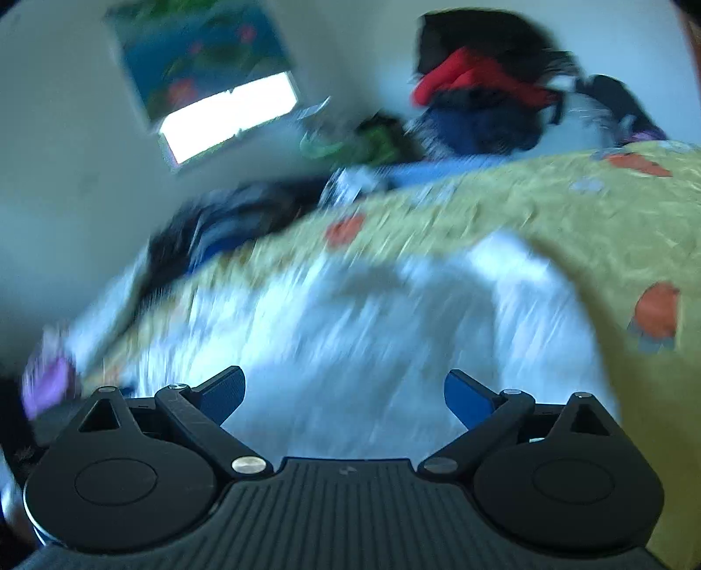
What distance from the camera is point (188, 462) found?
0.173 ft

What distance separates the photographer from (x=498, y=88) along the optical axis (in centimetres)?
111.1

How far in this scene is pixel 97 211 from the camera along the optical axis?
1544mm

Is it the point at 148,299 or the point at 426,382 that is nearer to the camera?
the point at 426,382

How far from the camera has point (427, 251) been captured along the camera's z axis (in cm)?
41.1

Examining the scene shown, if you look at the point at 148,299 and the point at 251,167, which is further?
the point at 251,167

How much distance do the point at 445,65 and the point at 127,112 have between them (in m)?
1.894

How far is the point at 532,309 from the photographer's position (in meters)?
0.211

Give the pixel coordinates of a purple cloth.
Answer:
(46, 386)

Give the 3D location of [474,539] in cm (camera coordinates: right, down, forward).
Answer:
(1.9, 3.8, 3.6)

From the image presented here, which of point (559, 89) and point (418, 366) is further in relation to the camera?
point (559, 89)

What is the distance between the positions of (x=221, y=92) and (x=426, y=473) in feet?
8.082

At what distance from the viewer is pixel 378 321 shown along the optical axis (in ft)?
0.848

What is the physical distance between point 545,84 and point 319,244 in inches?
56.06

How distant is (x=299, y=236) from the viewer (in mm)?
690

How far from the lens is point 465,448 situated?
6.2cm

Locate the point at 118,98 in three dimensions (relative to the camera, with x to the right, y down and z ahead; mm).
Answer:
(-1475, -1255, 1427)

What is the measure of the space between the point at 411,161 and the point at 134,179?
1.929 meters
